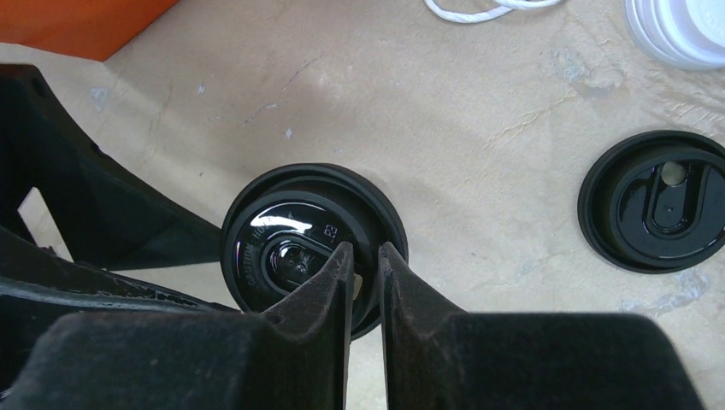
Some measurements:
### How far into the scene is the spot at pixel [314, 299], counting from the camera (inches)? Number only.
3.4

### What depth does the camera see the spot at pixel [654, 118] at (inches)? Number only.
8.7

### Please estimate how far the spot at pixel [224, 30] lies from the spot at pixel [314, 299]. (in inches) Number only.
9.2

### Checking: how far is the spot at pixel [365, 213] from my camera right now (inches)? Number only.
6.1

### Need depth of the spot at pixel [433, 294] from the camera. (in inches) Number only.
3.6

